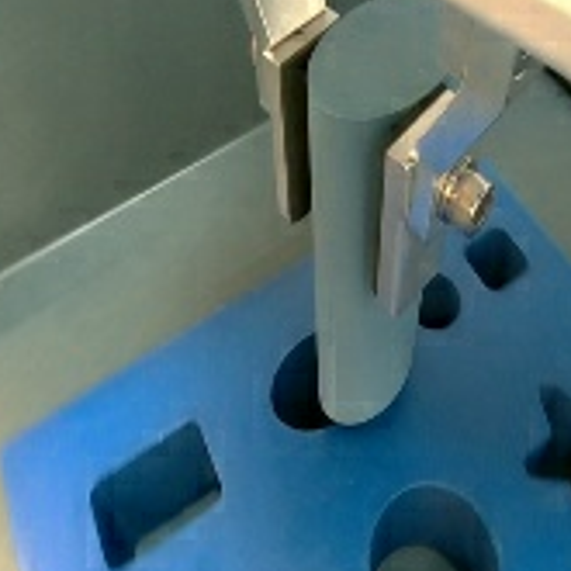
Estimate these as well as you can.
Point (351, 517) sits 0.179m from the camera.
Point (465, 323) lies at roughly 0.212m from the camera.
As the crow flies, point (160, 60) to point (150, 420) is 0.174m.
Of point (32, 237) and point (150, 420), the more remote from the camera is point (32, 237).
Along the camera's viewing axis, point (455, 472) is 0.183m out.
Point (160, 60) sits 0.317m from the camera.
